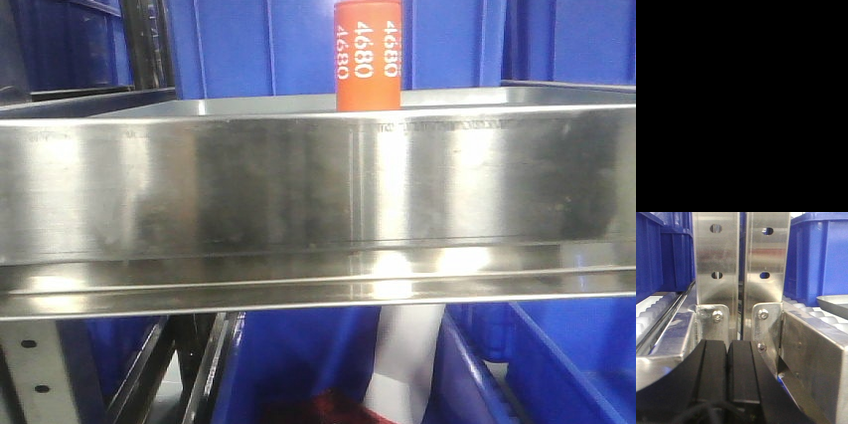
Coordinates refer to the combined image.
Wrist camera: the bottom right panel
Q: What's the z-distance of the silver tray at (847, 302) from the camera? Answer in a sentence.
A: That's 44.0 cm.
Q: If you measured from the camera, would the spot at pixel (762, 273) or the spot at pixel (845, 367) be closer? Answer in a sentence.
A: That would be the spot at pixel (845, 367).
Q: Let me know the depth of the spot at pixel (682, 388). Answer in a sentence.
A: I'd say 6.5 cm.
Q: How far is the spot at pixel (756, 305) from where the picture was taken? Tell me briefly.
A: 23.7 cm or so.
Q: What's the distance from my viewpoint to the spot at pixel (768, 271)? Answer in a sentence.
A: That's 23.6 cm.
